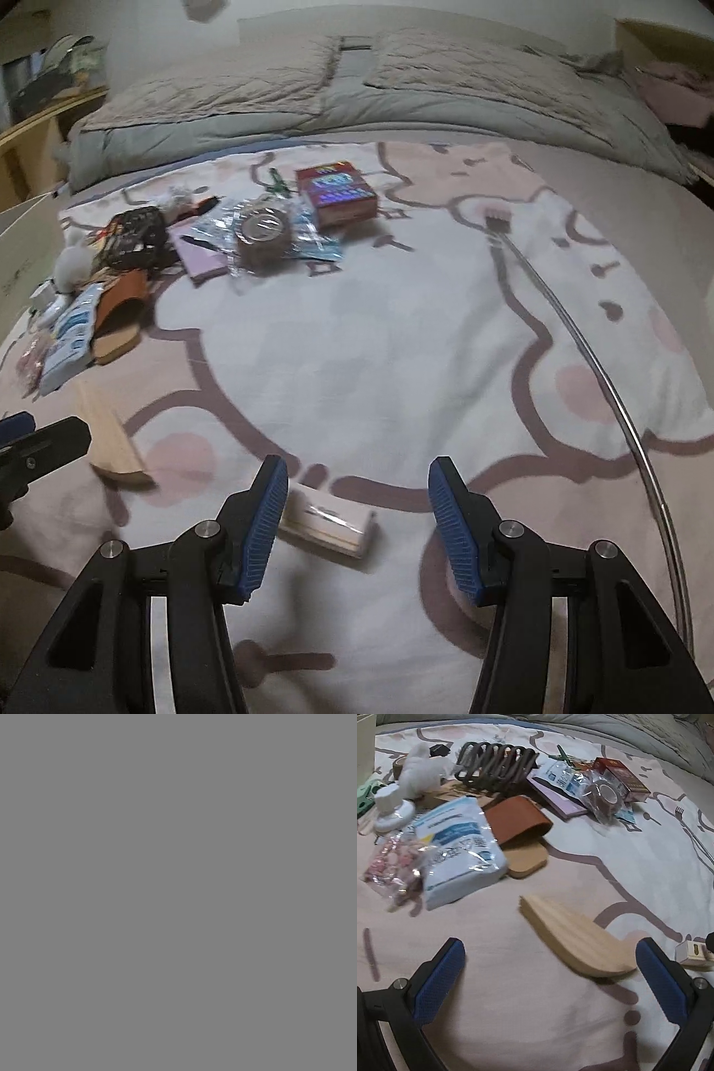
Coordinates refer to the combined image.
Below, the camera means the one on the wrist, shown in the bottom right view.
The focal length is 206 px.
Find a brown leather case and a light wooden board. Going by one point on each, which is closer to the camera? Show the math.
Brown leather case: pixel (517, 820), depth ≈ 16.5 cm
Light wooden board: pixel (574, 940), depth ≈ 12.4 cm
Compare the depths: 12.4 < 16.5
Answer: light wooden board
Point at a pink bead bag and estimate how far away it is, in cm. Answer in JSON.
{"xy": [393, 865], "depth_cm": 12.5}
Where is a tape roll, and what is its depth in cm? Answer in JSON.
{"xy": [605, 794], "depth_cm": 22.6}
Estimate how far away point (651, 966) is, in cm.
8.6
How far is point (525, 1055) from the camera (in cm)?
8.7
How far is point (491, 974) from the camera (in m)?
0.113
